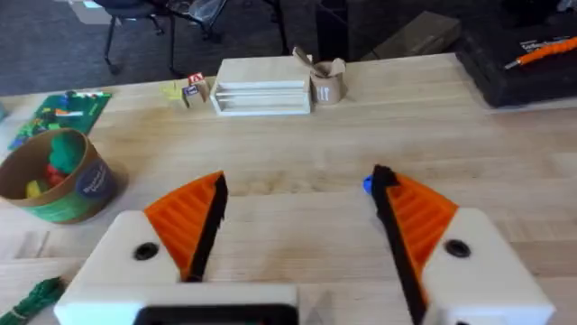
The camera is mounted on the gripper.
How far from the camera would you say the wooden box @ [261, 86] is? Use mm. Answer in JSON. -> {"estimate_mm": 630}
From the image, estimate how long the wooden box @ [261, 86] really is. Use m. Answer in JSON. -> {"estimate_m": 0.195}
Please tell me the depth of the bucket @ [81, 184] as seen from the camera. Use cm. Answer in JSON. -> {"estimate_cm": 50.1}
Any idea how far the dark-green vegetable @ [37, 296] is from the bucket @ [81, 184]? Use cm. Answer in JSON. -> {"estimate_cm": 16.0}
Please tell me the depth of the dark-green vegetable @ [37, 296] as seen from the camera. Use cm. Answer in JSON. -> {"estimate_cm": 45.3}
